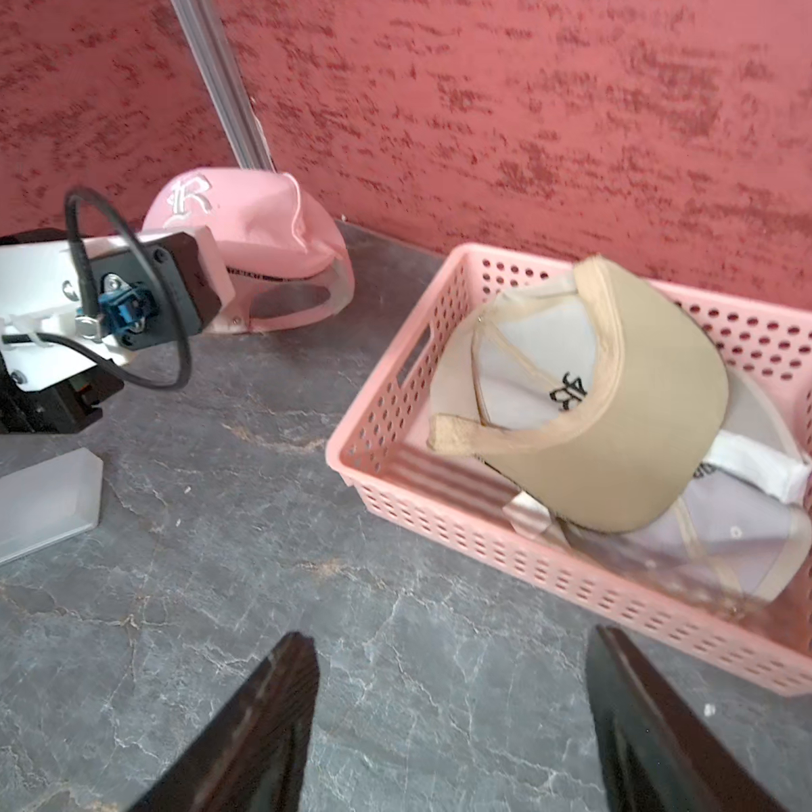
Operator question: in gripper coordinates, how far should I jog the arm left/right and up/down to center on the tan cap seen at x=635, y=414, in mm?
right 146, down 83

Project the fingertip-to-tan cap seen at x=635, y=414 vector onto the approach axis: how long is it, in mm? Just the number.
253

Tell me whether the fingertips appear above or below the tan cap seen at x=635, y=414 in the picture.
below

